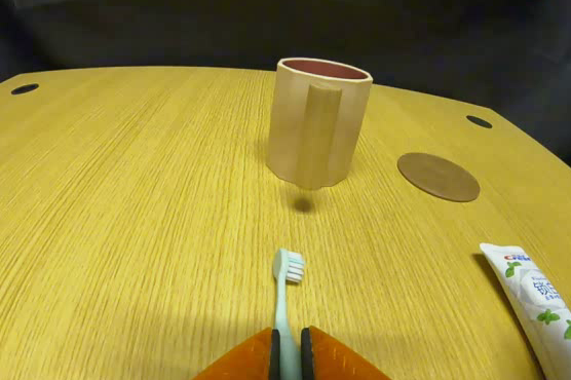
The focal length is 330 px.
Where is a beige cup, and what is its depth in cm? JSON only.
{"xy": [318, 123], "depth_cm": 18.5}
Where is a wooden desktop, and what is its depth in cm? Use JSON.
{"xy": [49, 236], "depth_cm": 17.2}
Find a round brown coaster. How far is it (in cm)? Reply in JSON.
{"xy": [438, 177], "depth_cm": 30.3}
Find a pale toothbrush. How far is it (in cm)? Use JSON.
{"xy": [291, 364], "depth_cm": 12.4}
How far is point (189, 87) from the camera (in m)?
0.429
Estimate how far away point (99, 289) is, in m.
0.151
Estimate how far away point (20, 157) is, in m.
0.237
